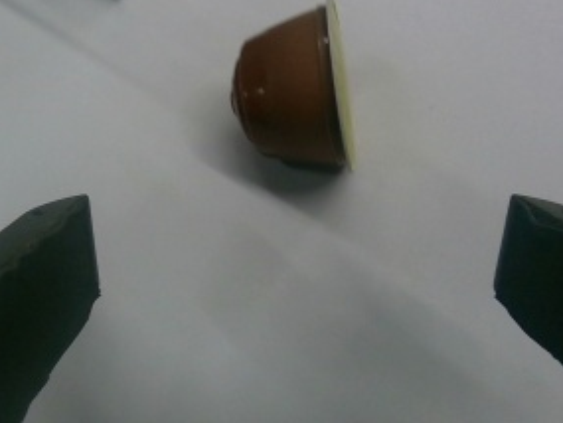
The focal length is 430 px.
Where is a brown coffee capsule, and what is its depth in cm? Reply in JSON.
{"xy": [289, 80], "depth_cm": 11.6}
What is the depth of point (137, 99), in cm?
16.0
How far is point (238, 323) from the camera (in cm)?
12.7
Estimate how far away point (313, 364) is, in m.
0.12
